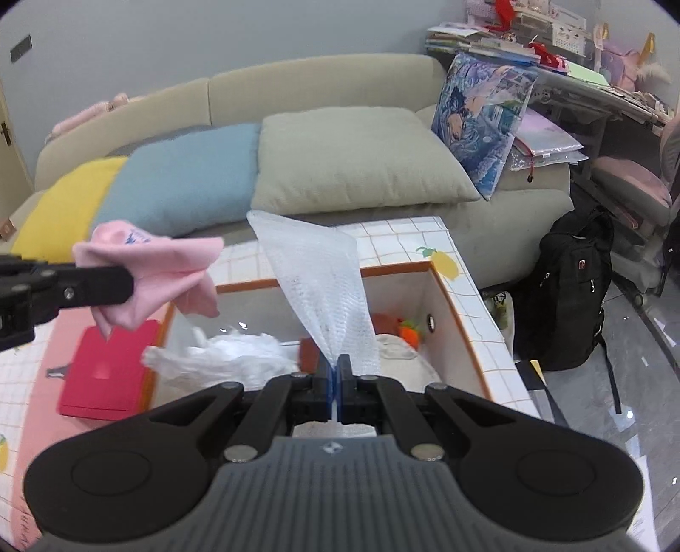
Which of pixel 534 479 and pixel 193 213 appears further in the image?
pixel 193 213

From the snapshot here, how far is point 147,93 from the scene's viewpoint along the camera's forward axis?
102.6 cm

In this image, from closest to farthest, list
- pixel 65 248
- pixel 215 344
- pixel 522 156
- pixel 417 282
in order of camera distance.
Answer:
1. pixel 215 344
2. pixel 417 282
3. pixel 65 248
4. pixel 522 156

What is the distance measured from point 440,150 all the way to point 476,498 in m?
0.682

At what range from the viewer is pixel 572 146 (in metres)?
0.618

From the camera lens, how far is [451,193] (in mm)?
579

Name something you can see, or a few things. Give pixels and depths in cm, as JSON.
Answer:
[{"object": "checked table", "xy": [468, 276], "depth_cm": 49.5}, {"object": "pink cloth", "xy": [157, 272], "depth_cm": 13.5}, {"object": "open box", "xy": [443, 296], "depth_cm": 30.5}, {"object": "beige sofa", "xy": [323, 81], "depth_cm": 101.3}]

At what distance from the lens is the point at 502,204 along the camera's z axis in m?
0.668

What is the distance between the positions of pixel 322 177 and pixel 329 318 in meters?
0.459

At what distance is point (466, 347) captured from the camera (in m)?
0.259

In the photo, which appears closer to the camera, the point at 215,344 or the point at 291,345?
the point at 215,344

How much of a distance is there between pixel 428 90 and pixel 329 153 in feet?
2.651

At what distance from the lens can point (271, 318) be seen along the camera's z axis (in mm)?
359

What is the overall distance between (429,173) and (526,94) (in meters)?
0.315

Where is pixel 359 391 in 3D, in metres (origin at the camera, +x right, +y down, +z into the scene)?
(0.008, 0.033, 0.098)

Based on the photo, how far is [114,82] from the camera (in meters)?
0.941

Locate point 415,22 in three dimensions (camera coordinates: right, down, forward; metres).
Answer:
(0.350, -1.161, 1.007)

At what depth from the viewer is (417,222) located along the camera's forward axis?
0.583 metres
